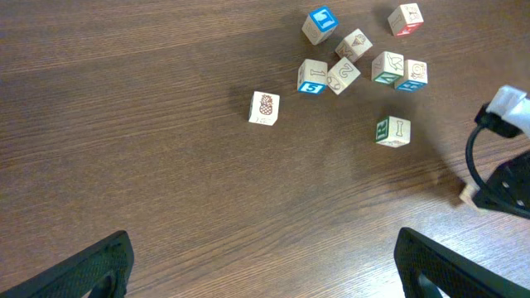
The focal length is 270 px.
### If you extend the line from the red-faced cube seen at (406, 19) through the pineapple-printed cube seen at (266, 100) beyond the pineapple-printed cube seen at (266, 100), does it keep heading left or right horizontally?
Left

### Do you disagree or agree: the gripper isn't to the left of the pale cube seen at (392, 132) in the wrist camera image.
Disagree

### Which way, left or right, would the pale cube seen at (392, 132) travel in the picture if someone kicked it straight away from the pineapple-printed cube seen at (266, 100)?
Right

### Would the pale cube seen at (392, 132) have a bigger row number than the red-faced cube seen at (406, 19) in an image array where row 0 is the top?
Yes

